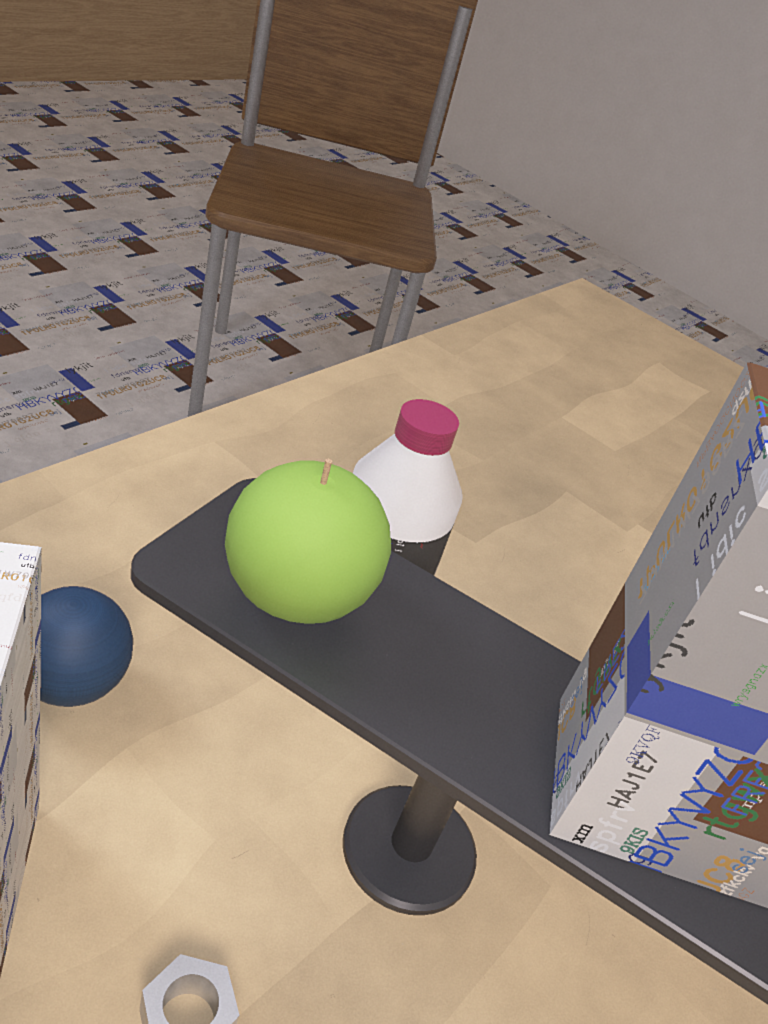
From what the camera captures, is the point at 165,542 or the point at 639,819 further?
the point at 165,542

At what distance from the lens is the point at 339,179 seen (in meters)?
1.948

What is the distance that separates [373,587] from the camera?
347 mm

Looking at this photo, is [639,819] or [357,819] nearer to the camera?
[639,819]

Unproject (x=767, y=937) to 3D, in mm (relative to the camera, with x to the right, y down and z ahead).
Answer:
(126, 140, 305)

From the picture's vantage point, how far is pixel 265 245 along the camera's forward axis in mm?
2700

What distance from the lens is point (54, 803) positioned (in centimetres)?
40.7

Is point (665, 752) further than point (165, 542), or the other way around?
point (165, 542)

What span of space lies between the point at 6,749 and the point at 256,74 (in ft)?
6.130

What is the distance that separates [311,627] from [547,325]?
2.039 ft

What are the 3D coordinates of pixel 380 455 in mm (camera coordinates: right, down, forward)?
(-2, -29, 467)

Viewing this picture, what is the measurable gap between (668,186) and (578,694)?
124.14 inches

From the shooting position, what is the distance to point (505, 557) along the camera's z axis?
0.615m

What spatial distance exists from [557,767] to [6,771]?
0.188 m

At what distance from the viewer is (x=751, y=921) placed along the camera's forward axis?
308mm

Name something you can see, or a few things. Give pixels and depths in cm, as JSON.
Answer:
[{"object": "ball", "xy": [82, 646], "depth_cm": 41.5}]

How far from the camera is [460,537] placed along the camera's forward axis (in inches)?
24.40

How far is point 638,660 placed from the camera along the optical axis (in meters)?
0.279
